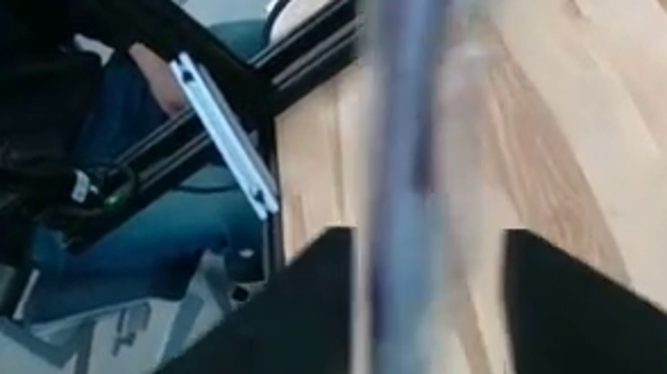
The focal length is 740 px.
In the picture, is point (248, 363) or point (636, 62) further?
point (636, 62)

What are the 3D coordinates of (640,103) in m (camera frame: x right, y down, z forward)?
(0.182, -0.050, 0.427)

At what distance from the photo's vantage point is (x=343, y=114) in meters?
0.610

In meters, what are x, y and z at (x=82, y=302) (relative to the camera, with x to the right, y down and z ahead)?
(-0.467, 0.213, 1.409)

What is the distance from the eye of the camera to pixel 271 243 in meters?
0.593

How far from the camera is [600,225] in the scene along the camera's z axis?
16.04 inches

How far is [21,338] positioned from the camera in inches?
57.11

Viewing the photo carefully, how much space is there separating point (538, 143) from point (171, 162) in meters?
0.392

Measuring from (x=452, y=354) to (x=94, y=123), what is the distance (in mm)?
945

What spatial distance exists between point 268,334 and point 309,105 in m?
0.584

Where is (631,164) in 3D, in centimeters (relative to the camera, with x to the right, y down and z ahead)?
(16.9, -1.3, 41.1)

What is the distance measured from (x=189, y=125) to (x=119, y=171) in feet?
0.324

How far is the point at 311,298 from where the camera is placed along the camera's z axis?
0.266ft

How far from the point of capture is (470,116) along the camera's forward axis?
0.513 m

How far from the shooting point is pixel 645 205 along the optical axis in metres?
0.395

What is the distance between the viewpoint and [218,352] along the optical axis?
0.070 metres

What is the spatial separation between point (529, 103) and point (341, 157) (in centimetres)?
16.5

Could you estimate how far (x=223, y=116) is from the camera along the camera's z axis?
614 millimetres
